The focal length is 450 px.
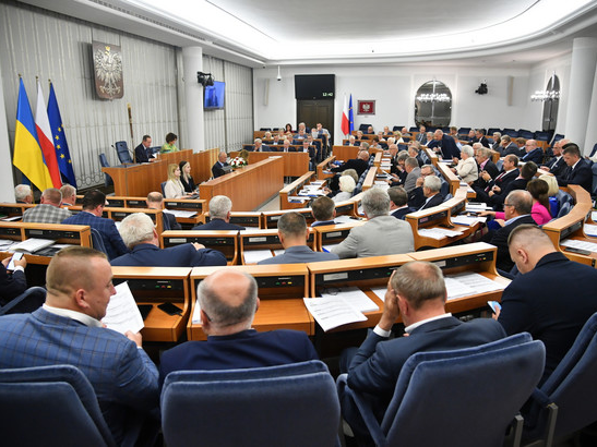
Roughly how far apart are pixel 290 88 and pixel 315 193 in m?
13.2

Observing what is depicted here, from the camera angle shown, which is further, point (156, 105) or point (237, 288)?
point (156, 105)

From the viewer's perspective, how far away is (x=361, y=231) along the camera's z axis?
11.5 ft

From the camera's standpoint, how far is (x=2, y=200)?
6223mm

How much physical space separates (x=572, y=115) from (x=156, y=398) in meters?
11.8

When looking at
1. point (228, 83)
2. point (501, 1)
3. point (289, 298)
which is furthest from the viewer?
point (228, 83)

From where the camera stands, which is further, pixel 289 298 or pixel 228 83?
pixel 228 83

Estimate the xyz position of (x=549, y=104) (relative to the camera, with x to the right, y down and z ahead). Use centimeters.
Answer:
(890, -424, 1590)

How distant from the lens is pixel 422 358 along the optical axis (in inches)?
60.0

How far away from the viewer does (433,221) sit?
4.94 metres

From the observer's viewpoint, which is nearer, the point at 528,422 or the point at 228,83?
the point at 528,422

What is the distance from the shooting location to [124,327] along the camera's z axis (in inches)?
90.2

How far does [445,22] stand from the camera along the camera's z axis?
12796 millimetres

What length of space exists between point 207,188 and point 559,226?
4.69m

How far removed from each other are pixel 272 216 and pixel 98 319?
9.27 feet

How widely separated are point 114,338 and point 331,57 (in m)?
17.4

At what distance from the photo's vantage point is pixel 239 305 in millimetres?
1692

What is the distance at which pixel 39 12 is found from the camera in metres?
7.78

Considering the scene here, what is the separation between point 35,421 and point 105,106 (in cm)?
950

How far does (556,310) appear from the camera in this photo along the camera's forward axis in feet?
6.93

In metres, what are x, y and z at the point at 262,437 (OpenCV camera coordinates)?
(-0.11, 0.67, 1.39)

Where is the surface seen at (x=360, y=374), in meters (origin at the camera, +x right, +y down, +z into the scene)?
(0.25, 0.60, 1.79)

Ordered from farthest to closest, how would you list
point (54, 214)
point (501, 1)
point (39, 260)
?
point (501, 1) > point (54, 214) > point (39, 260)
